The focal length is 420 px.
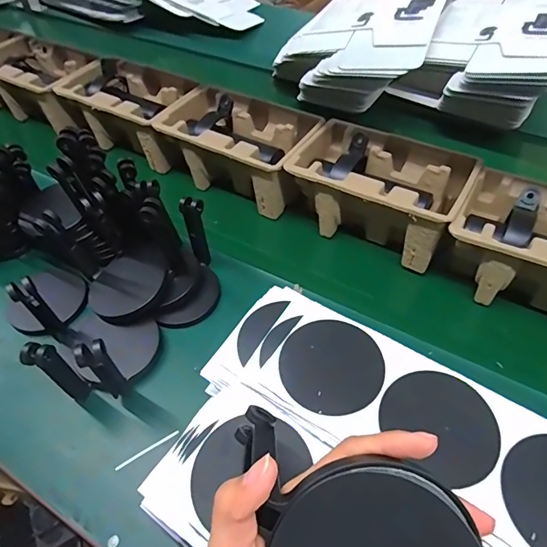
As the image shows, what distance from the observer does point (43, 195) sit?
59.9 centimetres

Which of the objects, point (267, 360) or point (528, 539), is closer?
point (528, 539)

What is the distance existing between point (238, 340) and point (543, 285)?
377 millimetres

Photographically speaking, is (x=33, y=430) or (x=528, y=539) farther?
(x=33, y=430)

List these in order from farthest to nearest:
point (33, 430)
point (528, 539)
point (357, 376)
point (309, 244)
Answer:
point (309, 244)
point (33, 430)
point (357, 376)
point (528, 539)

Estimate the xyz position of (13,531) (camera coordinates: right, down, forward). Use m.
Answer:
(-0.521, 0.516, 0.848)

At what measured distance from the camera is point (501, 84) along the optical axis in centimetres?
71.7

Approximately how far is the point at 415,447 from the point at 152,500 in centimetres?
25.8

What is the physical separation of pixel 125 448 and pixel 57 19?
134.5 centimetres

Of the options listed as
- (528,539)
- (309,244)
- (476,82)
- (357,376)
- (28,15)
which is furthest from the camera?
(28,15)

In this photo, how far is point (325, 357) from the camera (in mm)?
394

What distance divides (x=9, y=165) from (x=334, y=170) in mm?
420

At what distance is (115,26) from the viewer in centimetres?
113.9

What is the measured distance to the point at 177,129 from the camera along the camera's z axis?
0.635 meters

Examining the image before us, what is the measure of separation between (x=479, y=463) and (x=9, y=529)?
93.4cm

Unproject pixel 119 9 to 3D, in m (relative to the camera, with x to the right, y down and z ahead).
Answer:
(-0.410, -0.703, 1.131)

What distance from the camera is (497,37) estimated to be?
2.651ft

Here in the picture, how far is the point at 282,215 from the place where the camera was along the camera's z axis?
664mm

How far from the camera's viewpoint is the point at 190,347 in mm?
514

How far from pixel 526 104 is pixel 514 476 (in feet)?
2.092

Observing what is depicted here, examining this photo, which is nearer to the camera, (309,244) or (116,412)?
(116,412)

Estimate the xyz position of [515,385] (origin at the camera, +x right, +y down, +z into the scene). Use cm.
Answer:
(26.5, 12.3, 46.4)

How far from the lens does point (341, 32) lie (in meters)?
0.843
